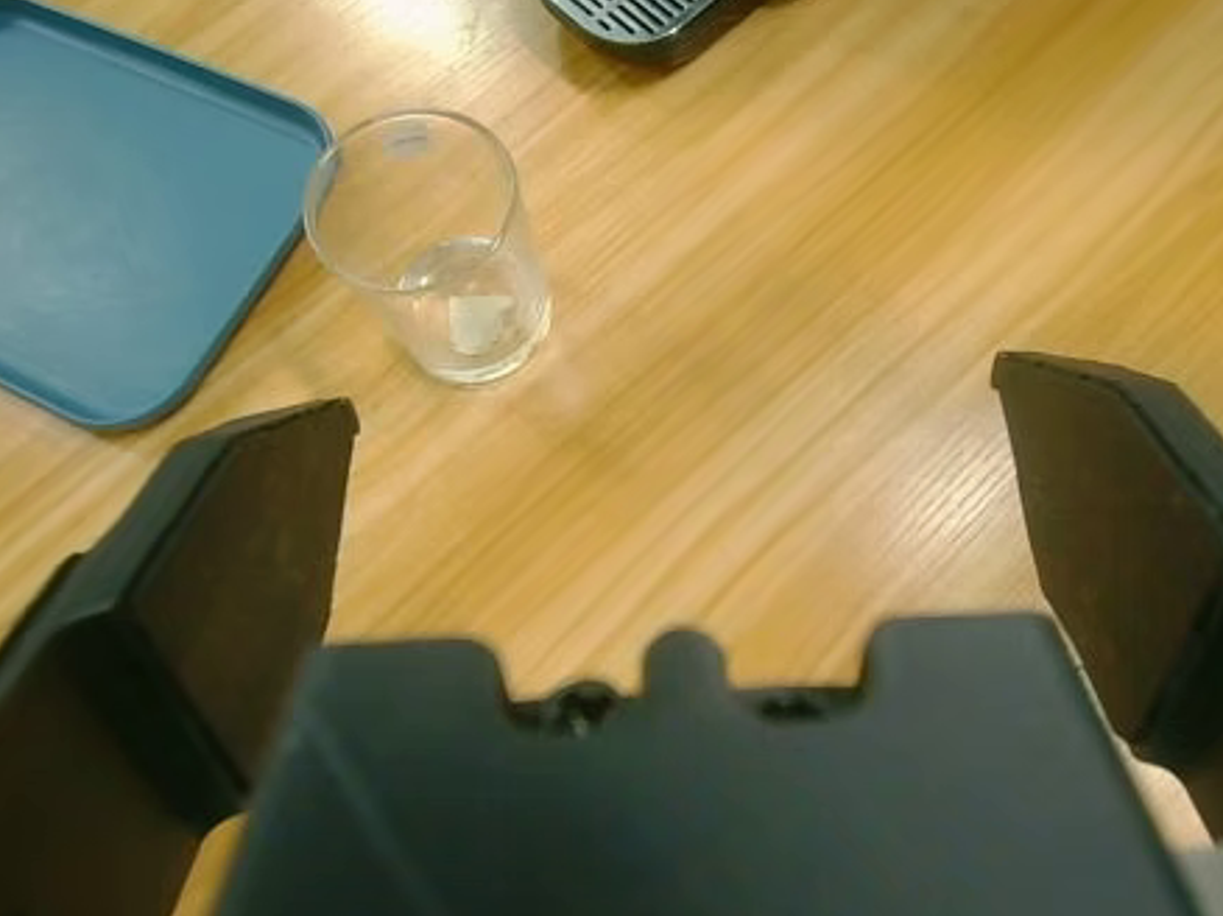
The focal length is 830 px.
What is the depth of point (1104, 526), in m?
0.09
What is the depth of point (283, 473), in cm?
10.1
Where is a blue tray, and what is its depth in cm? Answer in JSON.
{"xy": [57, 199], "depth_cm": 37.8}
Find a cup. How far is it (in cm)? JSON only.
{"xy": [411, 199], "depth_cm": 32.7}
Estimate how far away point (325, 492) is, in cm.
11.2
